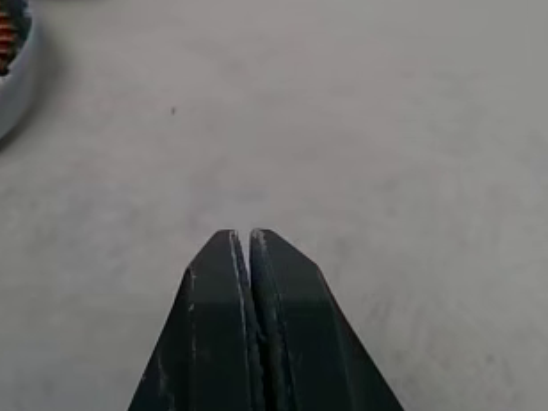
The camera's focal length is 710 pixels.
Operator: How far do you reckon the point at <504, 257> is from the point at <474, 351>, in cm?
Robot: 3.2 cm.
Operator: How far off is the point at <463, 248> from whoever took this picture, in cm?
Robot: 19.4 cm.
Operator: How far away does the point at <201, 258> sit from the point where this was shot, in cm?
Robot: 8.8 cm.
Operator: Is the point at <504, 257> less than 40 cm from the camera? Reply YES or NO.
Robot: YES.
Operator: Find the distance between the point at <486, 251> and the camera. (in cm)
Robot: 19.5 cm.
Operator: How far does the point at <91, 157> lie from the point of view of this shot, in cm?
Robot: 18.7 cm.
